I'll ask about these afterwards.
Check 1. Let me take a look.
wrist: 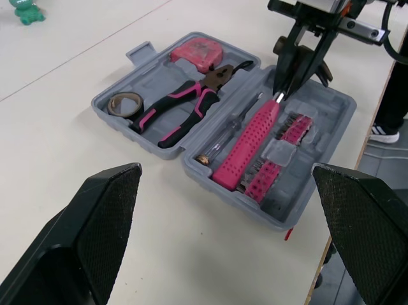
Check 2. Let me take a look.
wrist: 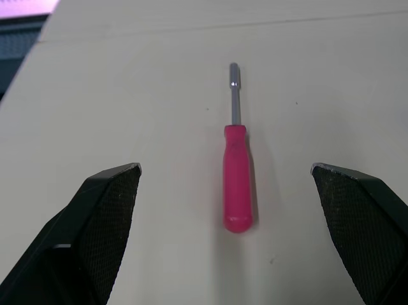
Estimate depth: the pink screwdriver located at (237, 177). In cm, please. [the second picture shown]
~18.0 cm
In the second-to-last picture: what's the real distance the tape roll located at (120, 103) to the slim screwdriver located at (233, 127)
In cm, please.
~13.4 cm
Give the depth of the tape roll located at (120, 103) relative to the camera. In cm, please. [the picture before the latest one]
~29.4 cm
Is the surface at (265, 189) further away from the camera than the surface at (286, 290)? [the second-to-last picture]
yes
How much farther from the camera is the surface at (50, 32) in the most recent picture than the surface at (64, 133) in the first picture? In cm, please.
7.9 cm
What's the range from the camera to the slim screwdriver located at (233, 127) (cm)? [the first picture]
~28.0 cm
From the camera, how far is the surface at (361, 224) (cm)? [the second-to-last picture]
~7.2 cm
